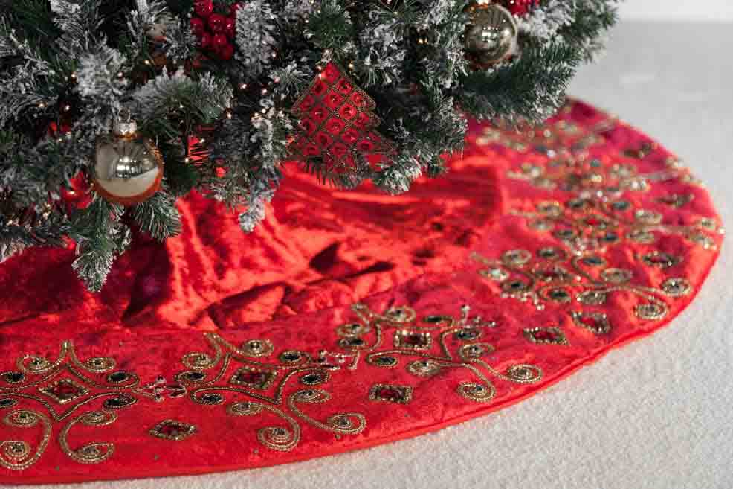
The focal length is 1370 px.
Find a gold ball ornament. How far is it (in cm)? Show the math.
Pixel: (126, 166)
Edge pixels: (123, 122), (130, 205)
Span in the image = √((130 - 123)² + (205 - 122)²) = 83 px
Real span ≈ 8.8 cm
Distance = focal length × real span / span in the image = 1370 × 8.8 / 83 = 145.3 cm
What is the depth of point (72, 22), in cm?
143.9
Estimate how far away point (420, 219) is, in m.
2.00
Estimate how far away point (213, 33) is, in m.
1.50
